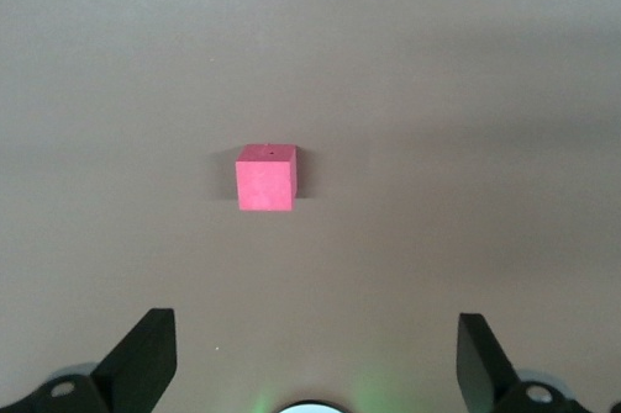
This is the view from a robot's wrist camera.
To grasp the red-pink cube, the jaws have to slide left.
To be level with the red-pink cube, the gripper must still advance 0.362 m.
